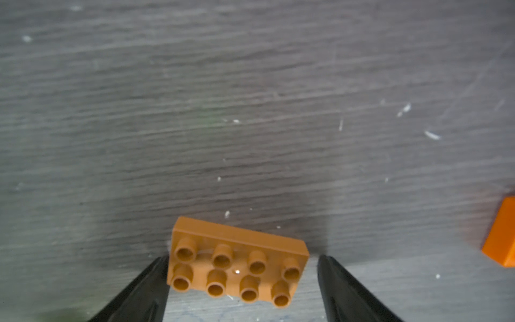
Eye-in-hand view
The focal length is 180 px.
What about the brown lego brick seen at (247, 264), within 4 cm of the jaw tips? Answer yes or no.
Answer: Yes
